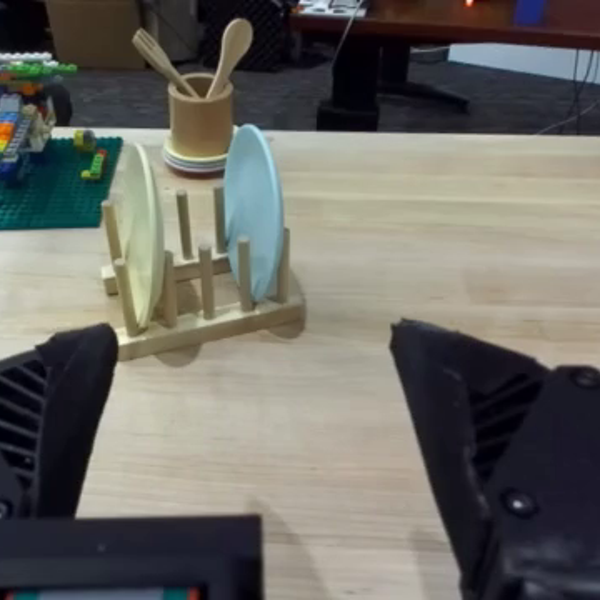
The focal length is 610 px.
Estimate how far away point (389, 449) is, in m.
0.339
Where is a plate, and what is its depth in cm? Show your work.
Pixel: (252, 180)
Edge pixels: (254, 127), (254, 299)
Span in pixels = 299 - 127 = 172 px
Actual span ≈ 10.8 cm
Distance from the camera = focal length * actual span / span in pixels = 610 * 10.8 / 172 = 38.3 cm
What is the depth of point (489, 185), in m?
0.551
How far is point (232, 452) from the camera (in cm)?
33.8
